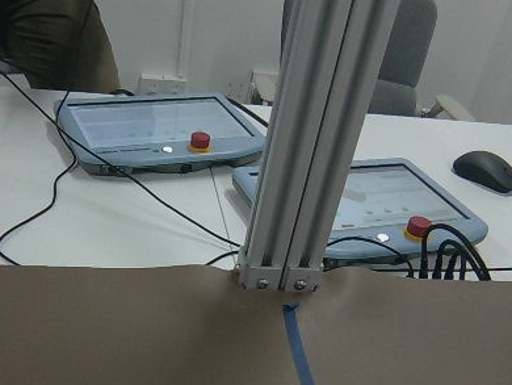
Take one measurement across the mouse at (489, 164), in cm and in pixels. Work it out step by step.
Real size ~ 5.3 cm
Edge pixels: (481, 184), (494, 154)
Size in the image = sqrt((494 - 481)**2 + (184 - 154)**2) = 33 px
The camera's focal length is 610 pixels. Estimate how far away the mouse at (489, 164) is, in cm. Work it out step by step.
Depth = focal length * real size / size in the image = 610 * 5.3 / 33 = 98.0 cm
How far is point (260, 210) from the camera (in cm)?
46.6
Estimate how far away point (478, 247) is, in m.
0.804
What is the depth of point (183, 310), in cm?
46.2
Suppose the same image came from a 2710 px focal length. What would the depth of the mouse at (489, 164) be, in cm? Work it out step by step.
Depth = focal length * real size / size in the image = 2710 * 5.3 / 33 = 435.2 cm
